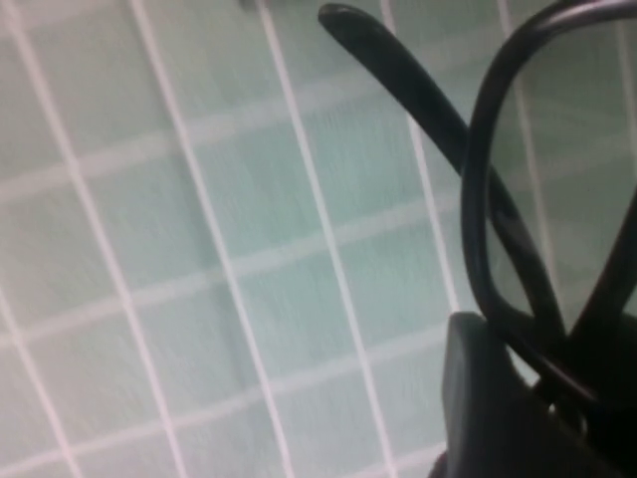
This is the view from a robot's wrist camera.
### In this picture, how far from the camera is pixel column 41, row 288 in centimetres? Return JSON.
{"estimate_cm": 22.4}

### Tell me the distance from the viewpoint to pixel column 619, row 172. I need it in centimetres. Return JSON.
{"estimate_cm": 23.6}

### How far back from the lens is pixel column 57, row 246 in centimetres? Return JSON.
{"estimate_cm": 22.1}

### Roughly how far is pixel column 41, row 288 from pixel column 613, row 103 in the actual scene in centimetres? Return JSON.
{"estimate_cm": 22.4}

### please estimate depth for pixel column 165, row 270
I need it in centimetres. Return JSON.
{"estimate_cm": 22.7}

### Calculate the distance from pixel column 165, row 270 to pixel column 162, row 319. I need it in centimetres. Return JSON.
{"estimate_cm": 1.9}

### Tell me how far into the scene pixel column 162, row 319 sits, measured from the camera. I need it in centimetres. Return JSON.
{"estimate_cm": 23.1}

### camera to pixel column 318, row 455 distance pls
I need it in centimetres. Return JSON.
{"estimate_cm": 25.0}

